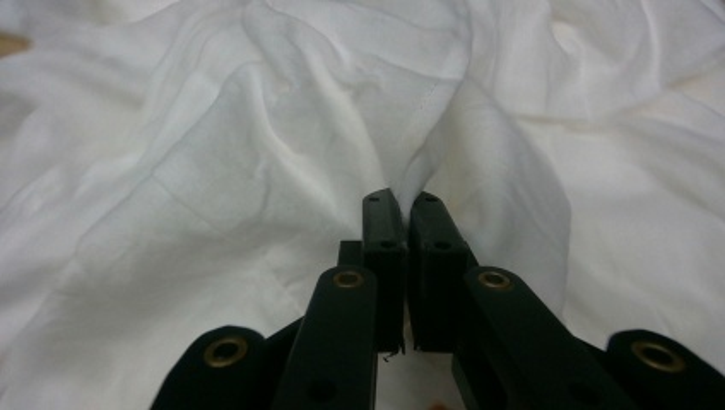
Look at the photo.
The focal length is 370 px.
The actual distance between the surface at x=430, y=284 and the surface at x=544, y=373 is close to 3.1 centimeters.
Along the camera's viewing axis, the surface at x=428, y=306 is 8.1 centimeters out.
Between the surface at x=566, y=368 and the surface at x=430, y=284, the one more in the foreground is the surface at x=566, y=368.
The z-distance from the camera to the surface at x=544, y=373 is 5.1 centimeters.
